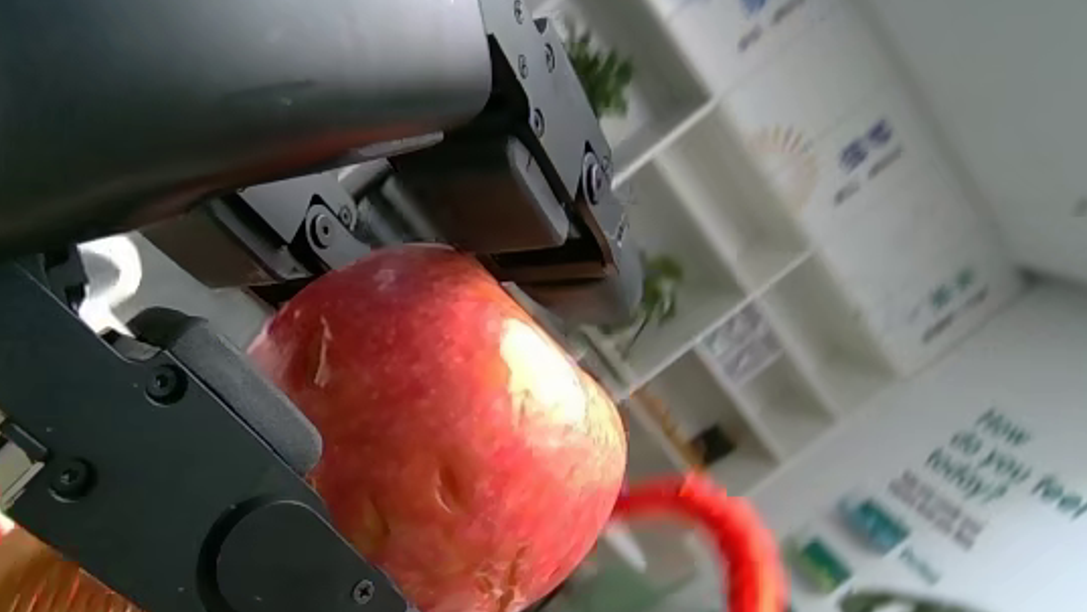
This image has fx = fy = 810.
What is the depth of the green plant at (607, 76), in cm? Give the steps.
True span ≈ 38.8 cm
Edges: (585, 32), (624, 110)
Span in pixels = sqrt((624 - 585)^2 + (110 - 32)^2) = 87 px
Depth = focal length * true span / span in pixels = 810 * 38.8 / 87 = 361.2 cm
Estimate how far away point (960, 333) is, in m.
3.78
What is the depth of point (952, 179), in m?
3.56
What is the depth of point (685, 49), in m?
3.33
